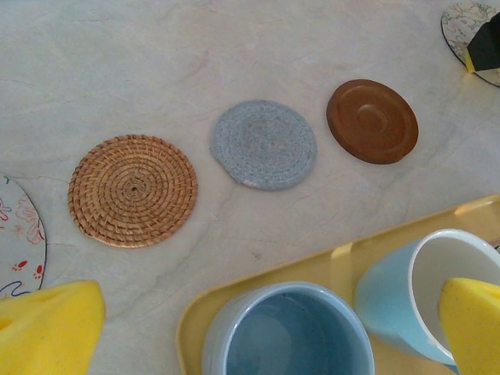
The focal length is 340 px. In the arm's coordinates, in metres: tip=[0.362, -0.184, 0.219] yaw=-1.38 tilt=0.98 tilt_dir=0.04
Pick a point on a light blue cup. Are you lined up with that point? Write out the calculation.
Light blue cup: pixel (431, 293)
Spot straight below the gripper: (227, 327)
Error right in the image ≈ 0.174 m
Error up in the image ≈ 0.030 m
Image right, in the arm's axes = (cos(yaw), sin(yaw)) = (cos(-1.38), sin(-1.38)) = (0.190, -0.982)
Image up, in the arm's axes = (-sin(yaw), cos(yaw)) = (0.982, 0.190)
Move = error right · image right + error up · image up = 0.174 · (0.190, -0.982) + 0.030 · (0.982, 0.190) = (0.063, -0.165) m
Goal = tip + move = (0.362, -0.184) + (0.063, -0.165) = (0.425, -0.349) m
Length of the move = √(0.063² + (-0.165)²) = 0.177 m
Lined up (within 0.02 m)? 0.177 ≥ 0.02, so no
